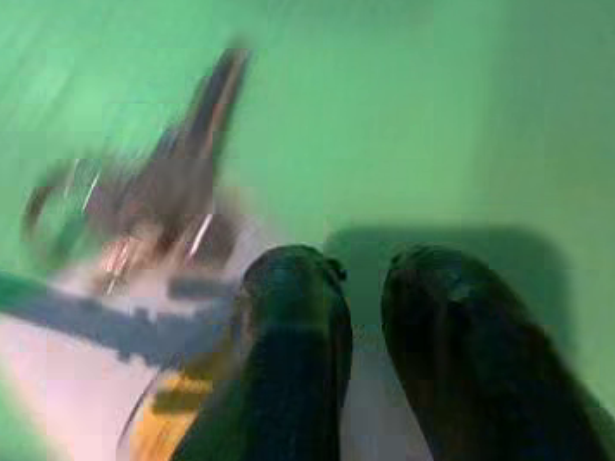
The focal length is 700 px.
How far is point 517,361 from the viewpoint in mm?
71

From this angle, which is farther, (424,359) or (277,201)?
(277,201)

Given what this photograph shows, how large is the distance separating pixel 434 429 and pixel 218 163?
2.47 inches

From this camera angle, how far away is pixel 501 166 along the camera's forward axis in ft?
0.433

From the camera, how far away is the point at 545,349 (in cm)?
7.5

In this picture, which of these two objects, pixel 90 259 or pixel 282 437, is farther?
pixel 90 259

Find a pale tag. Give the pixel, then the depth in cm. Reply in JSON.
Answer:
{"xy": [168, 347], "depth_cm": 11.1}

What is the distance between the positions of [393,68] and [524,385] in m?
0.084

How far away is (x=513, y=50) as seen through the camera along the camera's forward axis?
142 mm

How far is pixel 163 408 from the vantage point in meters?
0.108

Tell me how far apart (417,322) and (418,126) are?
0.177ft

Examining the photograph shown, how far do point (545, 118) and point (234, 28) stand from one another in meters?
0.064

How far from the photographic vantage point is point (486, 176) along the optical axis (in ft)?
0.430

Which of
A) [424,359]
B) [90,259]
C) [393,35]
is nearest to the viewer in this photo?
[424,359]

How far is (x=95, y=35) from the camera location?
135 millimetres

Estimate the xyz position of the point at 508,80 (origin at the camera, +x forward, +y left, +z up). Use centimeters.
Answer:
(13.9, -4.1, 3.0)

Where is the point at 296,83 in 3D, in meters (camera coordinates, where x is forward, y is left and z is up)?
(0.134, 0.002, 0.028)

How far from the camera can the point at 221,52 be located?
0.444ft
